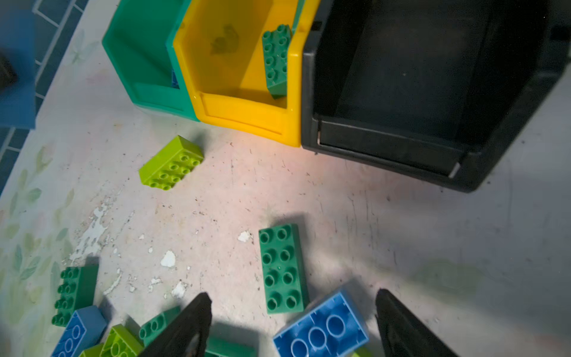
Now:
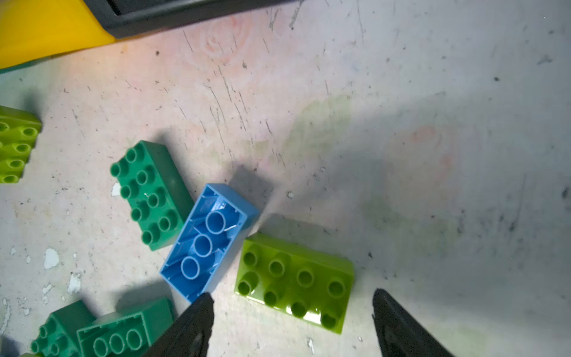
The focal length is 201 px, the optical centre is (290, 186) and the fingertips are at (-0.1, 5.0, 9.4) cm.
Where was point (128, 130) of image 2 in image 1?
[270, 197]
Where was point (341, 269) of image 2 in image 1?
out of view
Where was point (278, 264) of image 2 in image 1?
out of view
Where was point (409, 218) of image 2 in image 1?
out of view
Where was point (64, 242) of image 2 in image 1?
[184, 253]
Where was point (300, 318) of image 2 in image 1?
out of view
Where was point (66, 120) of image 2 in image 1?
[223, 165]
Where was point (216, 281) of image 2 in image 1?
out of view
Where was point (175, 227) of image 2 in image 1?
[296, 307]
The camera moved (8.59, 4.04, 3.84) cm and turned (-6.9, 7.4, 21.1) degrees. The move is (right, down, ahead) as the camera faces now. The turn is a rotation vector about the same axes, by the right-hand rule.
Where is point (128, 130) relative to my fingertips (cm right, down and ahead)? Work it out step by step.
In image 1: (270, 197)
Lens distortion: small
With the camera's turn undone = (270, 197) rotated by (6.9, -7.4, -21.1) degrees = (245, 185)
Disparity in x = 245 - 128 = 117 px
Pixels from centre = 245 - 290 = -45 px
Depth = (focal length × move right - pixels from centre × move ahead) / disparity = (201 × 8.59 - (-45) × 3.84) / 117 = (1726.59 - (-172.8)) / 117 = 1899.39 / 117 = 16.2 cm
Right of the camera ≈ -13.2 cm
Down from the camera ≈ -4.3 cm
From the fingertips = (right, down, depth) - fingertips = (-13.2, -4.3, 16.2) - (-0.1, 5.0, 9.4) = (-13.1, -9.3, 6.8) cm
Would the fingertips close on that exact spot? no
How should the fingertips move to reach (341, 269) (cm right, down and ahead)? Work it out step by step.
In image 1: out of view, so can't triangulate
Depth by eye ≈ 10.7 cm
Right of the camera ≈ 2.7 cm
Down from the camera ≈ 4.1 cm
From the fingertips = (right, down, depth) - fingertips = (2.7, 4.1, 10.7) - (-0.1, 5.0, 9.4) = (2.8, -0.9, 1.3) cm
Would the fingertips close on that exact spot? no
